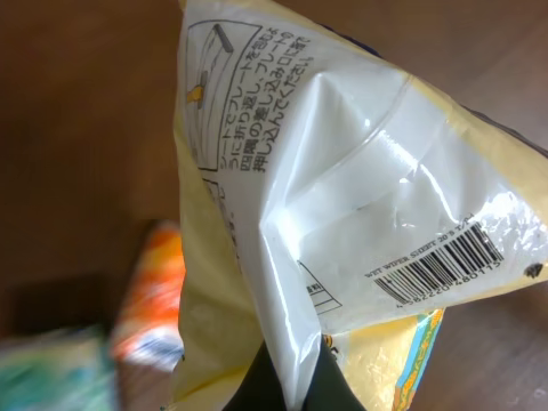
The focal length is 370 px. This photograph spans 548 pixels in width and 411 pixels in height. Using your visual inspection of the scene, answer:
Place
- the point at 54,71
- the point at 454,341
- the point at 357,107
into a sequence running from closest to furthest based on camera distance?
the point at 357,107 < the point at 54,71 < the point at 454,341

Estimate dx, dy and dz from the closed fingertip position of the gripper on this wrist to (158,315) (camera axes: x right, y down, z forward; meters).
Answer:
(-0.067, 0.025, 0.107)

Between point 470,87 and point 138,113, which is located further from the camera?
point 470,87

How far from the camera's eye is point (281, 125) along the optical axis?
0.236ft

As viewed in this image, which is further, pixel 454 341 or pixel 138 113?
pixel 454 341

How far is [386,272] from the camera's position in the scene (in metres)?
0.081

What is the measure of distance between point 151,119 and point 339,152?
17.5cm

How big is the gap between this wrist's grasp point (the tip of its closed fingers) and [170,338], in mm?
130

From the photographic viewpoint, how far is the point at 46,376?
0.220 metres

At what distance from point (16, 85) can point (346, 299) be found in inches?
8.50

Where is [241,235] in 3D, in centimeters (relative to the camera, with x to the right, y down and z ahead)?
(-0.6, 0.6, 7.5)

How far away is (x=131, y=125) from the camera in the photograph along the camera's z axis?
0.219 metres

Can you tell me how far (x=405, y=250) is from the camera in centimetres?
7.9

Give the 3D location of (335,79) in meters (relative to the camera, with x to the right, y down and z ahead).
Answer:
(0.012, -0.024, 0.069)

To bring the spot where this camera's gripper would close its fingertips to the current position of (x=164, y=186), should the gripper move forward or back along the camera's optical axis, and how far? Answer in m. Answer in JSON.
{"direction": "forward", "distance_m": 0.130}

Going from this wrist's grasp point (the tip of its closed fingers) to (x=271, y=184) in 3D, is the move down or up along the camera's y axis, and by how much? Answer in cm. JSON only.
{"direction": "up", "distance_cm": 3.8}

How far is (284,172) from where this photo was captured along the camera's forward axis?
0.073m

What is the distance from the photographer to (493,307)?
274mm

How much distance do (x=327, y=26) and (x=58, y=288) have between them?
0.739 feet

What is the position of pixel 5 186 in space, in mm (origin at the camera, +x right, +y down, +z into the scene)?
(-147, -10, 211)

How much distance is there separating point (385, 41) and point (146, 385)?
0.877 feet

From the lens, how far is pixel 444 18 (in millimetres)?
244

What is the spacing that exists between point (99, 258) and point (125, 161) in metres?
0.059

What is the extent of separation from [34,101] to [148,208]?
8.3cm

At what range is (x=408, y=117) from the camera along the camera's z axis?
72 mm

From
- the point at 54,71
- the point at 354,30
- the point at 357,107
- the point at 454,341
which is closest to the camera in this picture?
the point at 357,107

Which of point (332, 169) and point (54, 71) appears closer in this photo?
point (332, 169)
